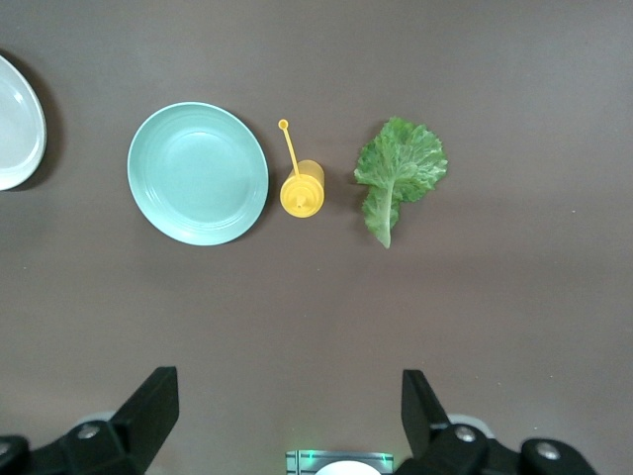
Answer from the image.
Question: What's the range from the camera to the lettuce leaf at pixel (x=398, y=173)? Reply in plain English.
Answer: The estimated depth of the lettuce leaf at pixel (x=398, y=173) from the camera is 522 millimetres.

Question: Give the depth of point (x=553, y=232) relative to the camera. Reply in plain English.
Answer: The distance between the lens and point (x=553, y=232) is 558 millimetres.

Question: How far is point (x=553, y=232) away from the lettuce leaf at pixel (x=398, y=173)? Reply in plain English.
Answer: The estimated distance from the lettuce leaf at pixel (x=398, y=173) to point (x=553, y=232) is 252 millimetres.

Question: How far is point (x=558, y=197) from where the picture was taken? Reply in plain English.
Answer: Point (x=558, y=197) sits 543 millimetres from the camera.

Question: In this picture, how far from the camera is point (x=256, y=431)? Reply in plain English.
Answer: Looking through the camera, point (x=256, y=431) is about 690 millimetres away.

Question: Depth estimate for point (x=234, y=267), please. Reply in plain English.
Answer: Point (x=234, y=267) has a depth from the camera of 596 millimetres.

